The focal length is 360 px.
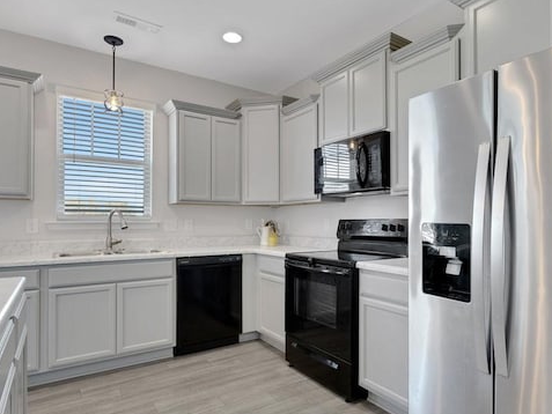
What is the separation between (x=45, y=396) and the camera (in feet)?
8.40

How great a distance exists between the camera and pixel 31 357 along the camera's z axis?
103 inches

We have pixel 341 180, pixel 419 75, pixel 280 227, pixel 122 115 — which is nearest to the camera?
pixel 419 75

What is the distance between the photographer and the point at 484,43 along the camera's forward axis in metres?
1.98

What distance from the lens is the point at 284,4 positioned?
8.97 feet

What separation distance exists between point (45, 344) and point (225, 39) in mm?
2847

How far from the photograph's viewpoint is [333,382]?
2.49 m

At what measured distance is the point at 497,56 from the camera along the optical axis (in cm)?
191

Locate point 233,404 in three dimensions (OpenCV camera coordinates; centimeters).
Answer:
(-28, 132, 239)

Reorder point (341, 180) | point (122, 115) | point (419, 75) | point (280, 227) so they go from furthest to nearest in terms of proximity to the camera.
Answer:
point (280, 227), point (122, 115), point (341, 180), point (419, 75)

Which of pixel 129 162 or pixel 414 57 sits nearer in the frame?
pixel 414 57

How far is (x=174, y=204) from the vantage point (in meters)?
3.87

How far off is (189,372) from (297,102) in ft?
8.72

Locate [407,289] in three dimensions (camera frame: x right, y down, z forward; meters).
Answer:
(0.75, 0.47, 1.99)

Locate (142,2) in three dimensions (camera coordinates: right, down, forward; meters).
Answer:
(-0.99, -1.52, 2.76)

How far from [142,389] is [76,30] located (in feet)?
9.73

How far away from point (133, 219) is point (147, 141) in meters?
0.82

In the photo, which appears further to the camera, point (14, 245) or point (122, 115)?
point (122, 115)

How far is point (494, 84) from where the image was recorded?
139 cm

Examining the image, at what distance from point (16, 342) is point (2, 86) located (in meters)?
2.35

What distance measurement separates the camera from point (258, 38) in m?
3.25

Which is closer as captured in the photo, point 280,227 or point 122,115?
point 122,115

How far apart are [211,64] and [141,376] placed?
9.80ft
